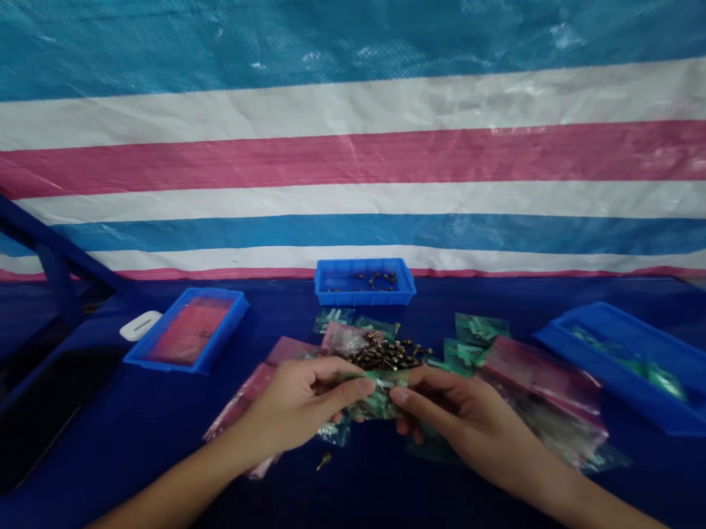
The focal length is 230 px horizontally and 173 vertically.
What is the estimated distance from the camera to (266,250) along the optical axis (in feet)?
1.292

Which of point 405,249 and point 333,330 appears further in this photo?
point 405,249

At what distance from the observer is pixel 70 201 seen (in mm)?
278

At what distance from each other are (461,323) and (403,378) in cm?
17.9

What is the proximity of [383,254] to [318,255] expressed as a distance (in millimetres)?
115

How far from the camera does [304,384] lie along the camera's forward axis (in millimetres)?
198

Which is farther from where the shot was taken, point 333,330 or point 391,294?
point 391,294

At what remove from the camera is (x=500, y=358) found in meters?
0.314

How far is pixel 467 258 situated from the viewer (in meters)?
0.420

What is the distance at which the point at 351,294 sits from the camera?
350 mm

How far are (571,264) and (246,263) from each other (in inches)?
21.36

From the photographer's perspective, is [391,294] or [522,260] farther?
[522,260]

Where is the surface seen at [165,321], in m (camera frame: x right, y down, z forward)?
(-0.267, 0.107, 0.292)

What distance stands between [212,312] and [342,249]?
0.816ft

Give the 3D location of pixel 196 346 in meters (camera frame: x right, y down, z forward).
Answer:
(-0.205, 0.142, 0.273)

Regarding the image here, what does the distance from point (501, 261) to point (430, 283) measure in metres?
0.119

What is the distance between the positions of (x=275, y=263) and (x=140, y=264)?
0.259 m

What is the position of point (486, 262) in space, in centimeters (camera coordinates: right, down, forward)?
(21.6, -0.3, 42.2)

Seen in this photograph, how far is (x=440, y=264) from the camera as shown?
0.433m

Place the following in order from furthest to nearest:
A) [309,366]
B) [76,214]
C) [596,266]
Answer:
1. [596,266]
2. [76,214]
3. [309,366]

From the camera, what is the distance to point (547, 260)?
416mm

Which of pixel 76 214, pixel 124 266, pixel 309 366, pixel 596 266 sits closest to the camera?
pixel 309 366

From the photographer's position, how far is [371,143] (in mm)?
283
